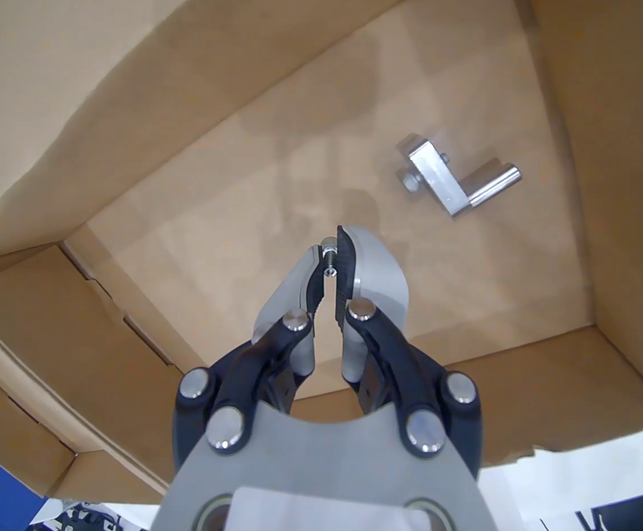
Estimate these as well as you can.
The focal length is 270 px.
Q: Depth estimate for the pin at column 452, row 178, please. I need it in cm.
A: 10.6
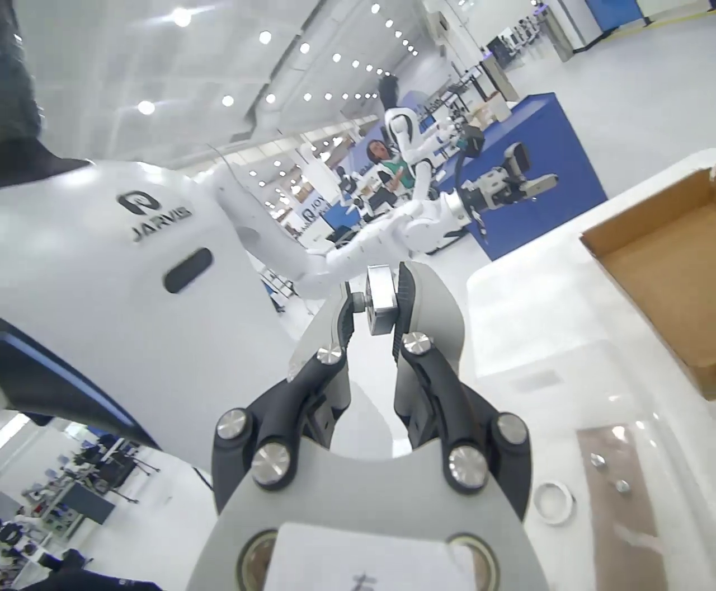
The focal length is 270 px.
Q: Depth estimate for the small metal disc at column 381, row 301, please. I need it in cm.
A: 12.0
